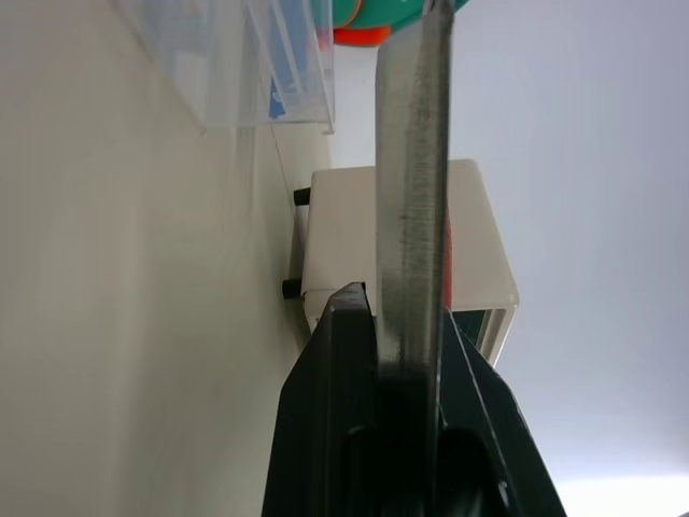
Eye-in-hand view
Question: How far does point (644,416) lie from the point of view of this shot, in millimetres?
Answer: 789 millimetres

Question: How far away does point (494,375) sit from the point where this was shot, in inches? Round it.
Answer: 3 inches

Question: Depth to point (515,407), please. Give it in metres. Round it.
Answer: 0.06 metres

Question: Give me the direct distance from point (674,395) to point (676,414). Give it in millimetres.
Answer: 40 millimetres

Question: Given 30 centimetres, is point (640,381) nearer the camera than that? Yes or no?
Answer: no

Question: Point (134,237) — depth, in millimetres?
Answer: 124 millimetres

